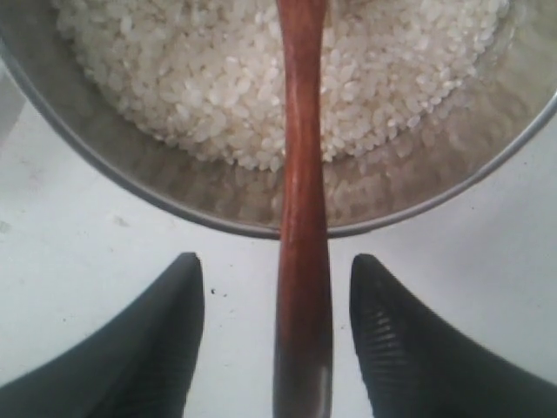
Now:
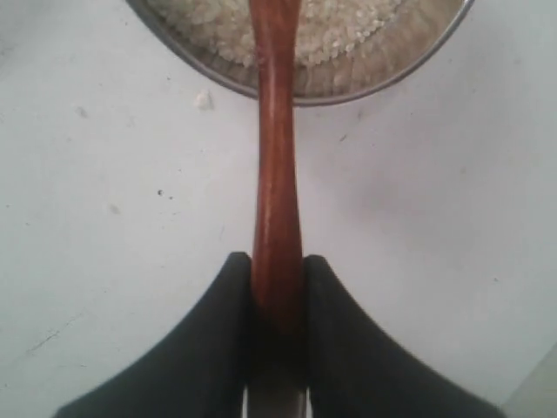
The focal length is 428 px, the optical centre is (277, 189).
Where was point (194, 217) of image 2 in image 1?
[254, 313]
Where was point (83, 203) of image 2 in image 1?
hidden
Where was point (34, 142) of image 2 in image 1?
[75, 258]
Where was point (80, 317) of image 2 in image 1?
out of view
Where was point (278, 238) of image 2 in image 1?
moved
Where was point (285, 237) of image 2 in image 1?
moved
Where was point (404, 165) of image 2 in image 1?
[522, 220]
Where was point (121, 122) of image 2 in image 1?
[159, 224]
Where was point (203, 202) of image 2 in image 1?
[262, 296]
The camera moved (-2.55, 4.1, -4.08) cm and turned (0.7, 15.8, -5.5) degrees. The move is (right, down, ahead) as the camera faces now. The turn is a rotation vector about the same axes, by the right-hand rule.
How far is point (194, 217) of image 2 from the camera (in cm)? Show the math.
Same point in image 1: (254, 313)
Lens distortion: small
Without the rotation = (254, 313) rotated by (-0.7, -15.8, 5.5) degrees = (117, 317)
Shift in y = 317 − 217 = 100 px
Pixels from centre = 317 − 189 = 128 px
Depth = (focal length × move down − pixels from centre × move ahead) ÷ shift = (428 × 4.1 − 128 × (-4.08)) ÷ 100 = (1754.8 − (-522.24)) ÷ 100 = 2277.04 ÷ 100 = 22.8 cm
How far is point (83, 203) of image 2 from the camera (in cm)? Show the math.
Same point in image 1: hidden, so can't triangulate
Estimated depth ≈ 20.5 cm
